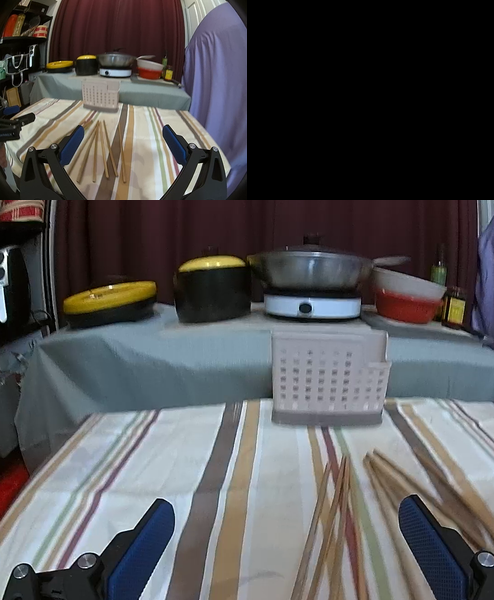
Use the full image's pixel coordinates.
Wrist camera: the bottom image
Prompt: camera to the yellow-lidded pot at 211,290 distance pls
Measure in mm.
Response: Depth: 650 mm.

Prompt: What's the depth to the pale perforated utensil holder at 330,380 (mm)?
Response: That's 399 mm.

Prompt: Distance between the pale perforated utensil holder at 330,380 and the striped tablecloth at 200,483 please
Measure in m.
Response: 0.23 m or so.

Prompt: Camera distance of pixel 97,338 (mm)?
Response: The camera is 601 mm from pixel 97,338.

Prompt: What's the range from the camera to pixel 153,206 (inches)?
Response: 34 in from the camera.

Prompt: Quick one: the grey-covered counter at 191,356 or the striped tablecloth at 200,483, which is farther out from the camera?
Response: The grey-covered counter sits farther back.

